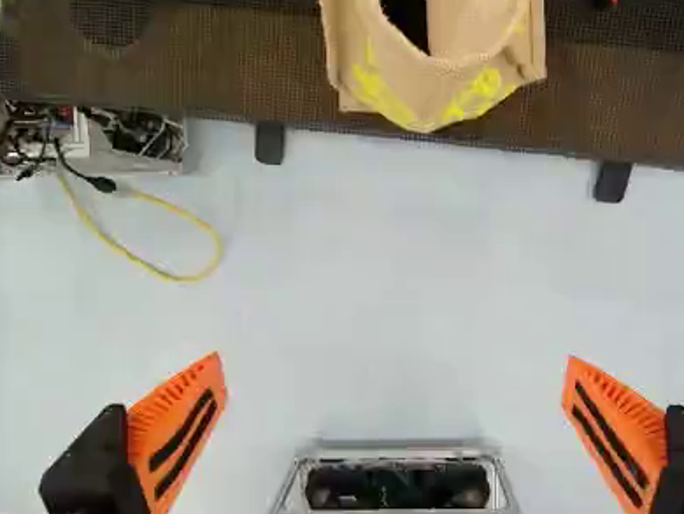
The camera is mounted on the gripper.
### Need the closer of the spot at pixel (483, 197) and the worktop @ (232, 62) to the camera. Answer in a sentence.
The worktop @ (232, 62) sits closer.

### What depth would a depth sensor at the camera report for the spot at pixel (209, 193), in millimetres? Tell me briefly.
Close to 1161 millimeters.

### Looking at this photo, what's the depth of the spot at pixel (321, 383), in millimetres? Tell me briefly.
Roughly 1170 millimeters.

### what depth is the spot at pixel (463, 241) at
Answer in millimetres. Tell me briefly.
Looks like 1081 millimeters.

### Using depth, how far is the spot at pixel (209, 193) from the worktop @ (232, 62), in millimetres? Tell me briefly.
Just about 716 millimeters.

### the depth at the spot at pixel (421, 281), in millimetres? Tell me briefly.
1107 millimeters, roughly.

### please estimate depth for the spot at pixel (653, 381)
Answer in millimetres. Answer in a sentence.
The camera is 1037 millimeters from the spot at pixel (653, 381).

